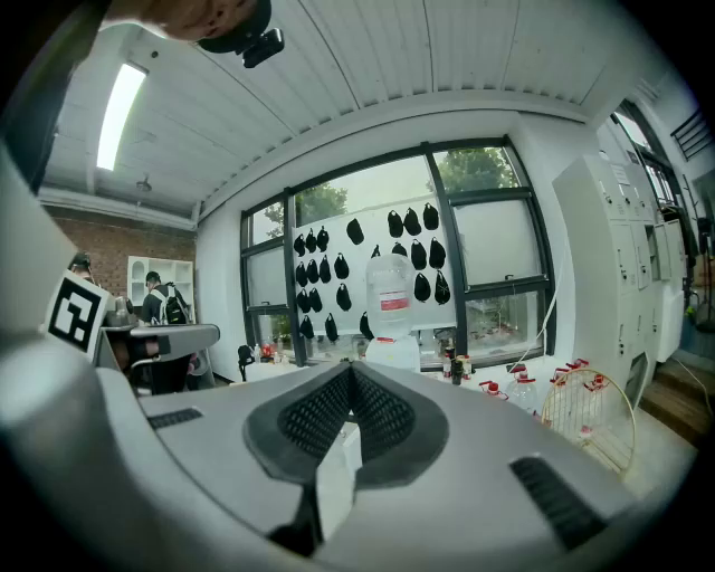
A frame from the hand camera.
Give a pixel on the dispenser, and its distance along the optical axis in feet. (392, 350), 2.9 feet
